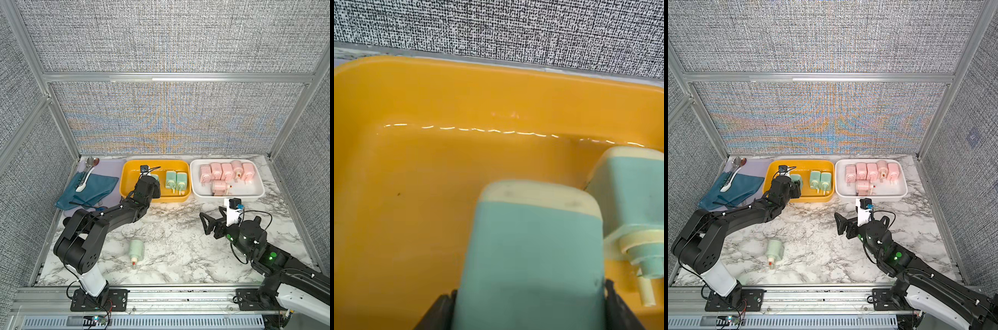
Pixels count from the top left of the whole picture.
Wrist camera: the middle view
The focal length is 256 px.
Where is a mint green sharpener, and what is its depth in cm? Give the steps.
Pixel: (533, 245)
Edges: (460, 283), (604, 279)
Size in pixels = sqrt((604 - 460)^2 + (283 - 279)^2) = 144 px
Real size: about 4.6 cm
Distance = focal length * real size / size in pixels = 256 * 4.6 / 144 = 8.2 cm
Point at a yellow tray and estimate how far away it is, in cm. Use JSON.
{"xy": [427, 86], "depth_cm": 24.3}
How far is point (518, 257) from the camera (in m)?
0.083
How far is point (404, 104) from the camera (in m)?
0.254
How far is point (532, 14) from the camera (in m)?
0.357
